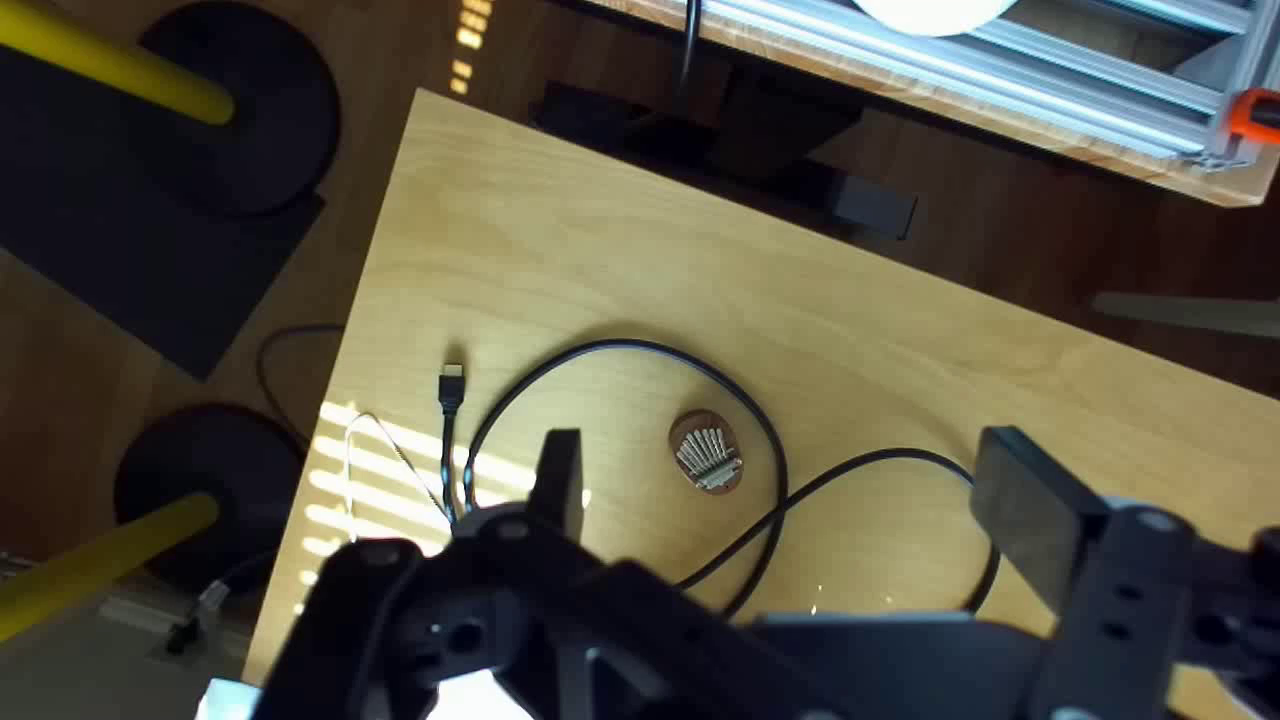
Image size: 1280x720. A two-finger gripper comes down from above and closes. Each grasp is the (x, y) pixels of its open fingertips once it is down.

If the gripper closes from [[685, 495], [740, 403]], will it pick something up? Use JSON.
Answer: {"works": true}

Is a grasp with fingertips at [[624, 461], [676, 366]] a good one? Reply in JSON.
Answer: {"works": false, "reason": "misses"}

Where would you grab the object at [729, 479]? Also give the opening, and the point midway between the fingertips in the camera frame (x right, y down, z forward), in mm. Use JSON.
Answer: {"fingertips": [[676, 477], [745, 424]], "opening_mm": 70, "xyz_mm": [53, 70, 585]}

